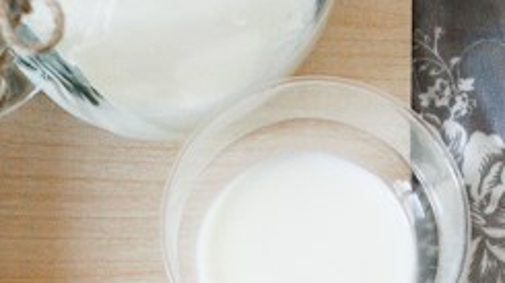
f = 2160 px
The camera is separated from the glass of milk seen at 316,228 by 24.5 inches.
The camera is separated from pixel 390,11 by 25.2 inches.
The camera is separated from pixel 308,102 by 24.8 inches.
The camera is separated from pixel 456,110 by 25.7 inches.
The camera is separated from pixel 124,207 by 24.9 inches.
Between pixel 390,11 and pixel 456,110, the distance is 1.5 inches.
The real-world distance between the glass of milk seen at 316,228 and pixel 124,207 is approximately 2.2 inches.
